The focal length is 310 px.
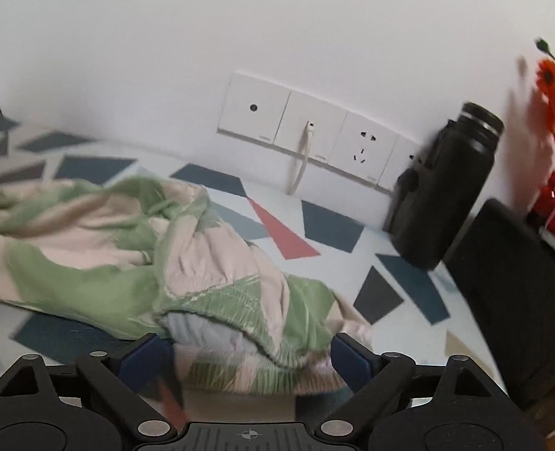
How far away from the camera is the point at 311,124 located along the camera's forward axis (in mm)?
434

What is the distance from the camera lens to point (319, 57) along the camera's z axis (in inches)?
15.37

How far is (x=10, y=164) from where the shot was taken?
0.986 feet

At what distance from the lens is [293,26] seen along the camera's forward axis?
0.372 metres

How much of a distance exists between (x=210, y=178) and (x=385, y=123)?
26.9 cm

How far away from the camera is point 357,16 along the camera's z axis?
0.353 m

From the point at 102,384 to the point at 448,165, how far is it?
1.405 ft

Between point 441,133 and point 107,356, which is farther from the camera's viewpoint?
point 441,133

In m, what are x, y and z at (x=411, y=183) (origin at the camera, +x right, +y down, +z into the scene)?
(0.204, -0.068, 0.444)

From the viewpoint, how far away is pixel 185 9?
36.4 cm

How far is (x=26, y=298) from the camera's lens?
0.126 meters

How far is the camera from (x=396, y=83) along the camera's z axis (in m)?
0.396

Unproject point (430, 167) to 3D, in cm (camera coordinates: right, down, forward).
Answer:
(21.8, -8.7, 40.2)

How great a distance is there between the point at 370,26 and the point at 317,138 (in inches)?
7.47

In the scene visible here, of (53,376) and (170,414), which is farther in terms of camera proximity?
(170,414)

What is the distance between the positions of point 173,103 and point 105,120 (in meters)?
0.125

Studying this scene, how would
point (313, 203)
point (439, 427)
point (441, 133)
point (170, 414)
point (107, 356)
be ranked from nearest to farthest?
point (439, 427) → point (107, 356) → point (170, 414) → point (441, 133) → point (313, 203)

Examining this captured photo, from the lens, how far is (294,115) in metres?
0.429

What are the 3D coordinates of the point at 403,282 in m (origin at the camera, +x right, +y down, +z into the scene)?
(0.160, 0.068, 0.367)

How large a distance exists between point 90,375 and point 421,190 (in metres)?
0.444

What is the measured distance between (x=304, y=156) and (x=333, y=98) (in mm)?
97

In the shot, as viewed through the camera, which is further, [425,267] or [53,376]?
[425,267]

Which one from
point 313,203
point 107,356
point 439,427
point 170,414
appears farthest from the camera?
point 313,203
